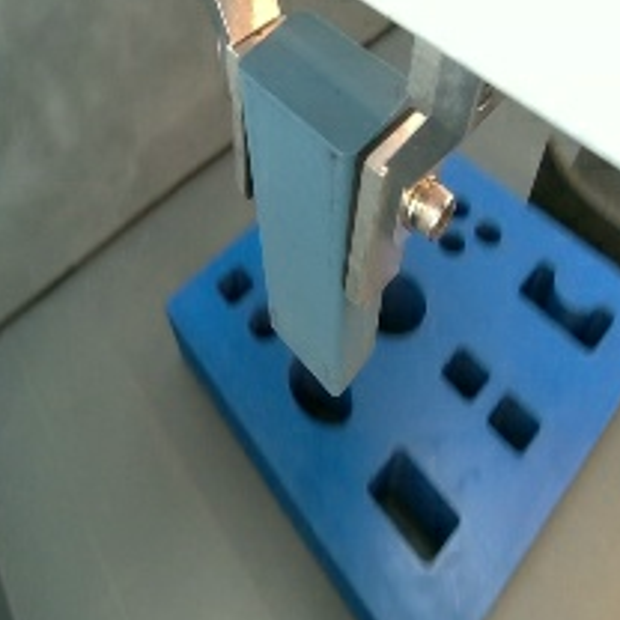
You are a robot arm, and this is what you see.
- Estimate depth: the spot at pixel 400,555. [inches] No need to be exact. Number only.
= 9
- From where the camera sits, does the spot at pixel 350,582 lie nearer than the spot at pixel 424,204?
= No
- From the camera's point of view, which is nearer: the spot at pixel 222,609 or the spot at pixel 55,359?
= spot at pixel 222,609
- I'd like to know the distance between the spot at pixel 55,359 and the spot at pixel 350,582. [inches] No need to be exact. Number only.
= 10
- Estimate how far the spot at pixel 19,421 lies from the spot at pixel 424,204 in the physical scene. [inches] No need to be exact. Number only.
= 13
